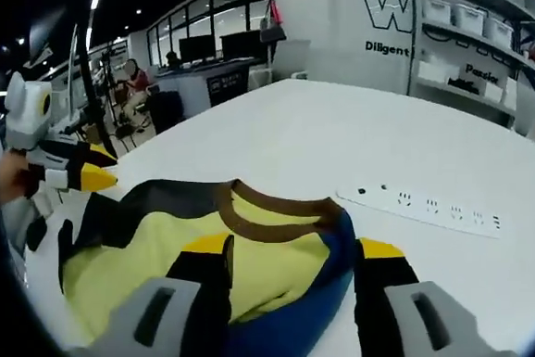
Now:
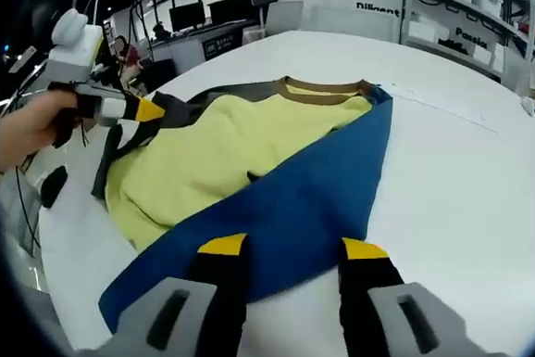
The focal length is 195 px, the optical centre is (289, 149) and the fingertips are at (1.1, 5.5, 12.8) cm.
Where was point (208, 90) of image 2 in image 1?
[152, 183]
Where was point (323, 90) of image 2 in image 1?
[277, 205]
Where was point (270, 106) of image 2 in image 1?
[203, 233]
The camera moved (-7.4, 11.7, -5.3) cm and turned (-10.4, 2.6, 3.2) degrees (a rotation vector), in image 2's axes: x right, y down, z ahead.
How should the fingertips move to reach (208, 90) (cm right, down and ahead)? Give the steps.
In image 1: (152, 183)
Lens distortion: too large to triangulate
Depth ≈ 28.0 cm
Right of the camera ≈ -12.8 cm
Down from the camera ≈ -9.3 cm
Offset = (right, down, depth) - fingertips = (-12.8, -9.3, 28.0) - (1.1, 5.5, 12.8) = (-13.9, -14.8, 15.2) cm
Would closing now pinch that exact spot? no
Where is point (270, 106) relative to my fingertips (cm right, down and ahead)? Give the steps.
In image 1: (203, 233)
Lens distortion: too large to triangulate
Depth ≈ 25.0 cm
Right of the camera = (x - centre x) * depth / focal length = (270 - 289) * 25.0 / 195 = -2.4 cm
Down from the camera = (y - centre y) * depth / focal length = (106 - 149) * 25.0 / 195 = -5.5 cm
Offset = (right, down, depth) - fingertips = (-2.4, -5.5, 25.0) - (1.1, 5.5, 12.8) = (-3.5, -11.0, 12.2) cm
Would closing now pinch that exact spot? no
